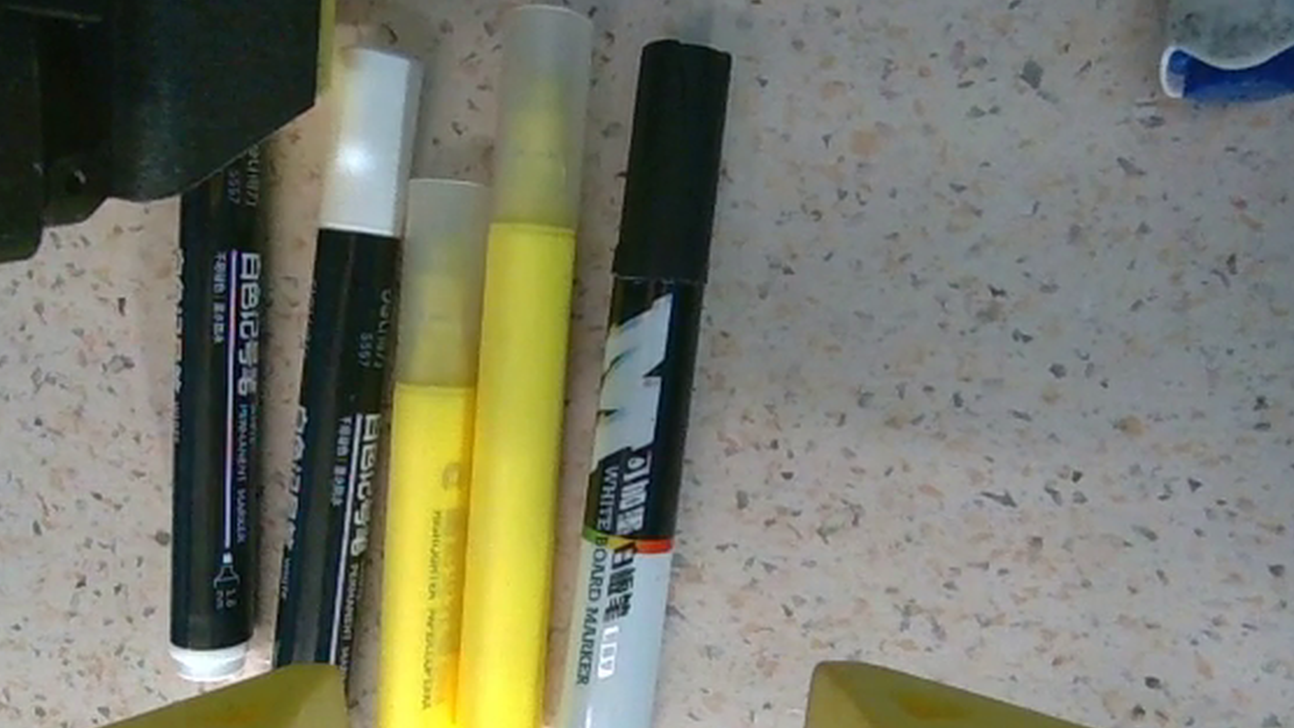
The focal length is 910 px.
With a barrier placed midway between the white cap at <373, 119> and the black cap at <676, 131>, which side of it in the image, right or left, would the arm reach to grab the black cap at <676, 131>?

Right

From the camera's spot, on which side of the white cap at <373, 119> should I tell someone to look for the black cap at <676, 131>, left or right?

Right

